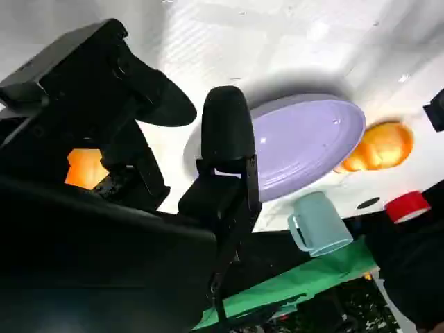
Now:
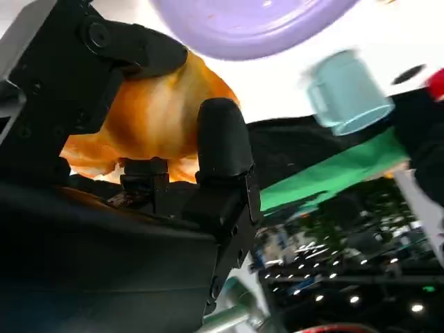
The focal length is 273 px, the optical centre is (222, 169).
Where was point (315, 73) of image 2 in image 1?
[294, 204]
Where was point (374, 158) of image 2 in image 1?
[350, 264]
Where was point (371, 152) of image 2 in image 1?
[346, 259]
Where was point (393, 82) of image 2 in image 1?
[358, 207]
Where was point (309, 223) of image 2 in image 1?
[288, 325]
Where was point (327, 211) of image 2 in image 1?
[307, 312]
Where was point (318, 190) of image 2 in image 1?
[297, 293]
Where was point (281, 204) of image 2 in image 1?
[261, 305]
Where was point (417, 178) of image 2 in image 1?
[386, 289]
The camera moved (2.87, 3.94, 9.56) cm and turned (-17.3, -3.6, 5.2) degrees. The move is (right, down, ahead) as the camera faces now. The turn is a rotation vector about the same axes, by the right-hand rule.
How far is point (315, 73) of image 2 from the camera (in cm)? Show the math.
Match in image 1: (294, 204)
Lens distortion: small
With the camera's turn undone = (294, 204) rotated by (17.3, 3.6, -5.2) degrees = (313, 113)
Disparity in y = 113 - 73 = 40 px
Pixels from centre = 113 - 169 = -56 px
Depth = (focal length × move down - pixels from centre × move ahead) / disparity = (273 × 3.94 - (-56) × 9.56) / 40 = (1075.62 - (-535.36)) / 40 = 1610.98 / 40 = 40.3 cm
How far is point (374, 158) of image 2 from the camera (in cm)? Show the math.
Match in image 1: (350, 264)
Lens distortion: small
With the camera's turn undone = (350, 264) rotated by (17.3, 3.6, -5.2) degrees = (369, 167)
Disparity in y = 167 - 158 = 9 px, too small to triangulate
Estimated depth ≈ 93.6 cm
